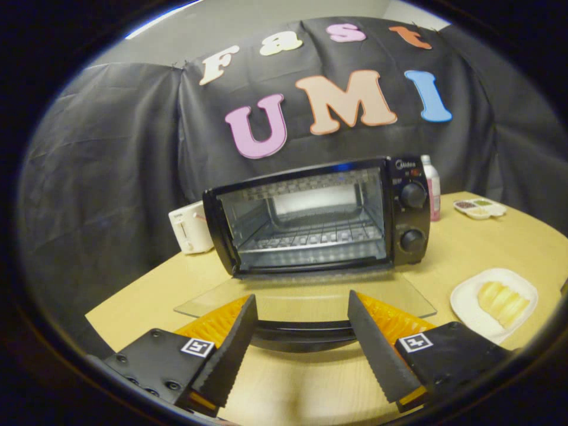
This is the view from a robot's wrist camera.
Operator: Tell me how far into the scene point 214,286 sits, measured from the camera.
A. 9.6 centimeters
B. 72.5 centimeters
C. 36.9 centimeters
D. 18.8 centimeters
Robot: C.
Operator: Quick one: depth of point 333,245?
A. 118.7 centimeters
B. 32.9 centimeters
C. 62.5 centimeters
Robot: B.
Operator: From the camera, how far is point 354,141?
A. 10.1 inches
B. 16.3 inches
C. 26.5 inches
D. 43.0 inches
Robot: C.
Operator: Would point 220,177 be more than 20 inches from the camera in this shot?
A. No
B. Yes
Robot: B.
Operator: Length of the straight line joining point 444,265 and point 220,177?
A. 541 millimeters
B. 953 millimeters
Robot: B.
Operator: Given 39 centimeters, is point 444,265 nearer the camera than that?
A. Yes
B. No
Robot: A.
